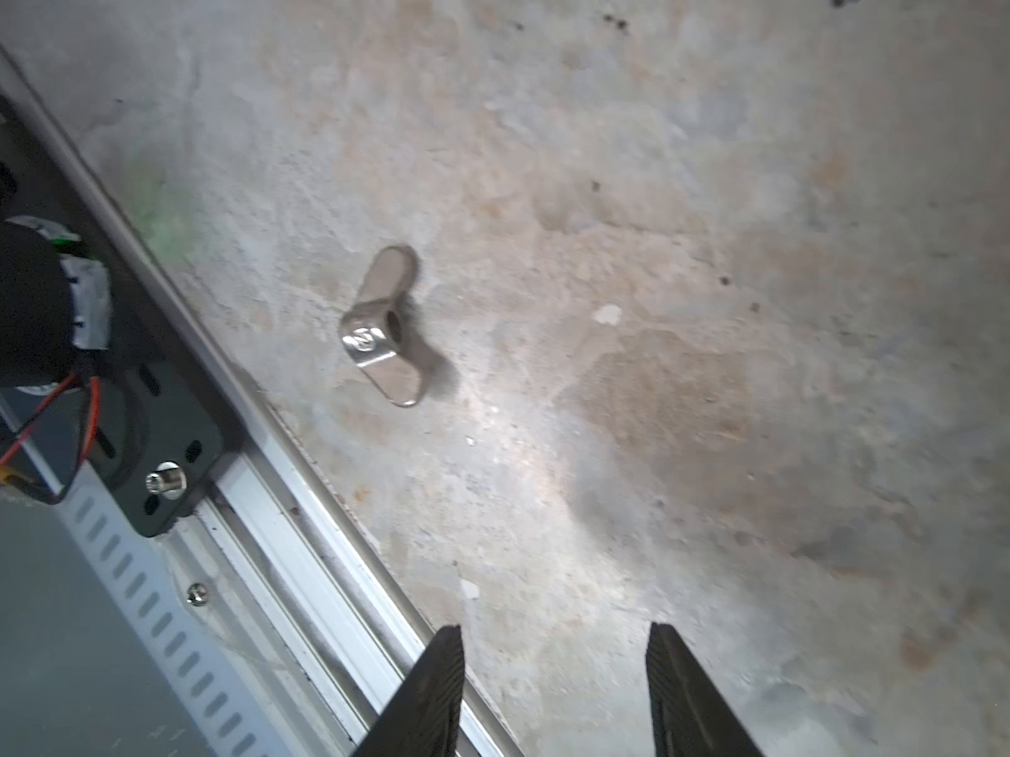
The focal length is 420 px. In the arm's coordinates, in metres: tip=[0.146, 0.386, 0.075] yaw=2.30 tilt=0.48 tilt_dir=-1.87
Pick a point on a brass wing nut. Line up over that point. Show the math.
Brass wing nut: at (370, 324)
Going straight down, the gripper lands at: (594, 542)
Gap right in the picture ≈ -0.077 m
Gap up in the picture ≈ 0.073 m
Picture right, in the arm's axes = (cos(yaw), sin(yaw)) = (cos(2.30), sin(2.30)) = (-0.666, 0.746)
Picture up, in the arm's axes = (-sin(yaw), cos(yaw)) = (-0.746, -0.666)
Move = gap right · picture right + gap up · picture up = -0.077 · (-0.666, 0.746) + 0.073 · (-0.746, -0.666) = (-0.003, -0.106) m
New position = tip + move = (0.146, 0.386) + (-0.003, -0.106) = (0.143, 0.280) m
Length of the move = √((-0.003)² + (-0.106)²) = 0.106 m
Lined up already (within 0.02 m)? 0.106 ≥ 0.02, so no
